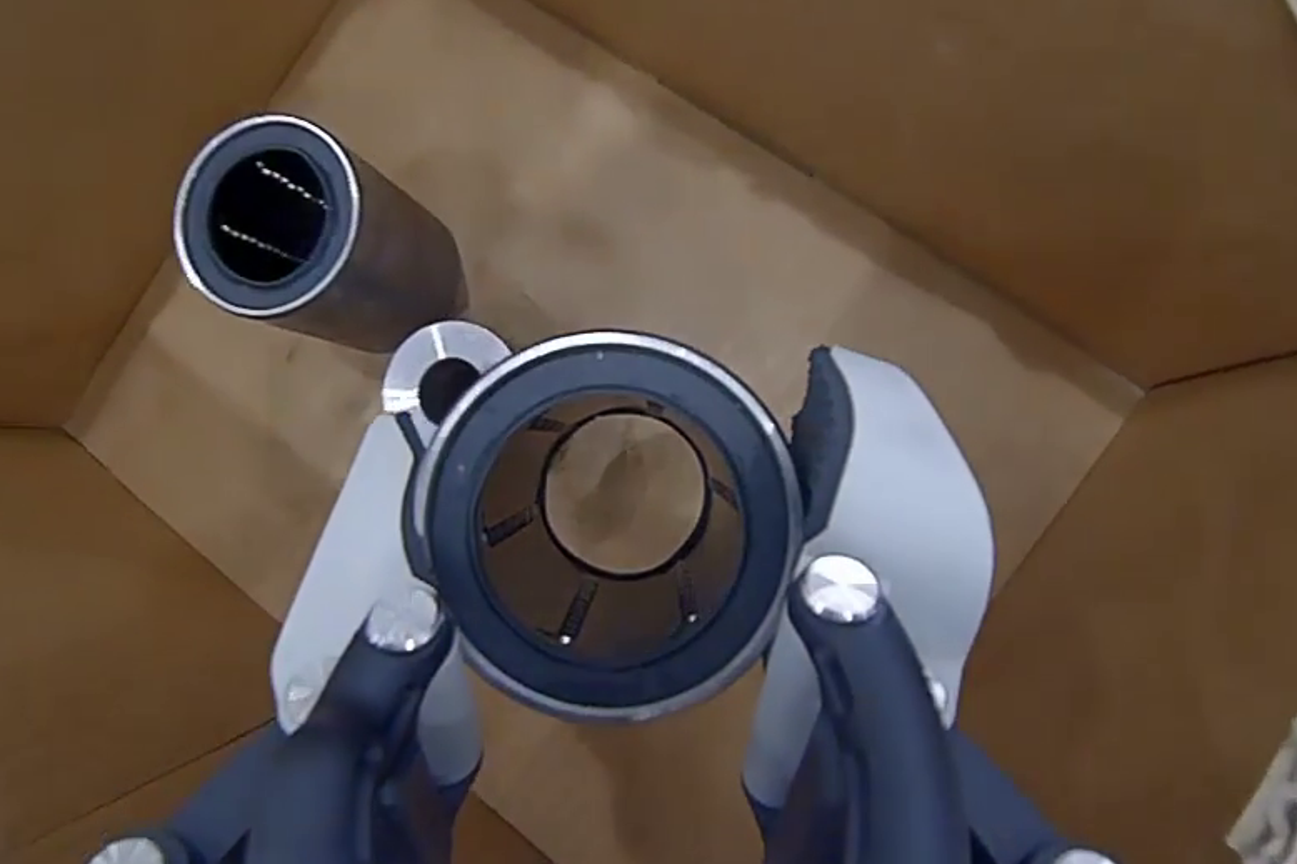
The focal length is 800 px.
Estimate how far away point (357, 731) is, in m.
0.080
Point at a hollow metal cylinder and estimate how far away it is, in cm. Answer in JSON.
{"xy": [285, 227], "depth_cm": 21.5}
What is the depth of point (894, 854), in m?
0.064
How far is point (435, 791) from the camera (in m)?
0.089
